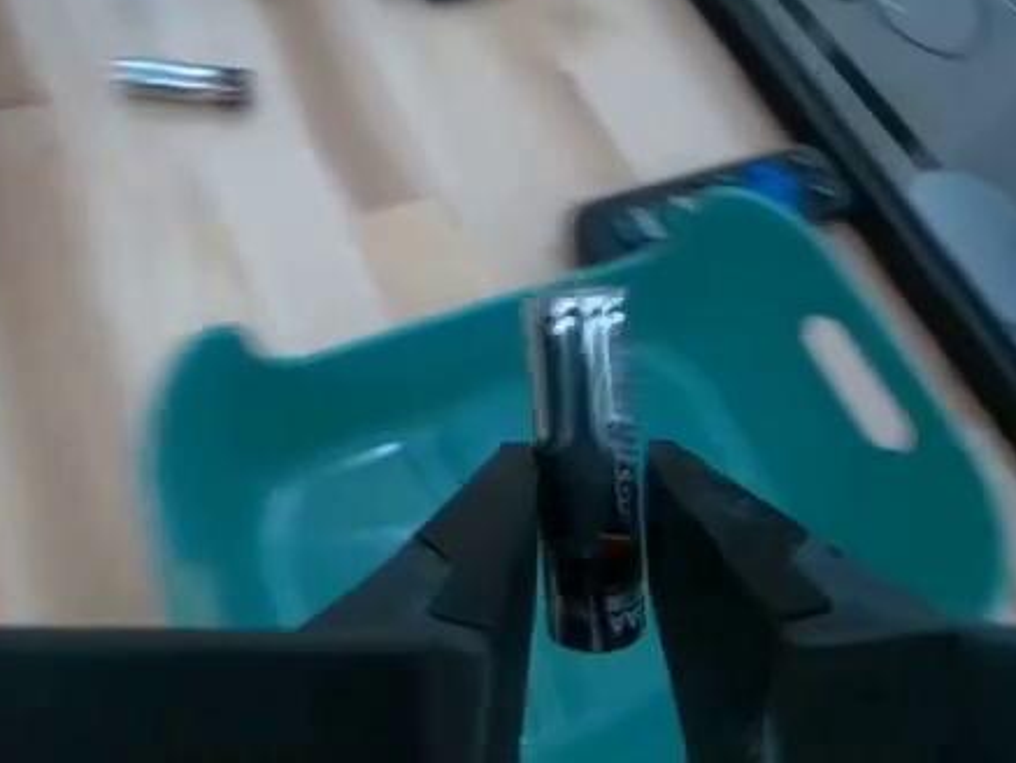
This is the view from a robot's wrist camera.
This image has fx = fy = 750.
Operator: So how far away from us is the dark battery in this picture?
1) 2 inches
2) 4 inches
Robot: 2
Operator: Figure out the length of the dark battery.
1) 3 inches
2) 2 inches
3) 10 inches
4) 6 inches
Robot: 2
Operator: Width of the dark battery greater than 1.1 inches?
1) Yes
2) No
Robot: 2
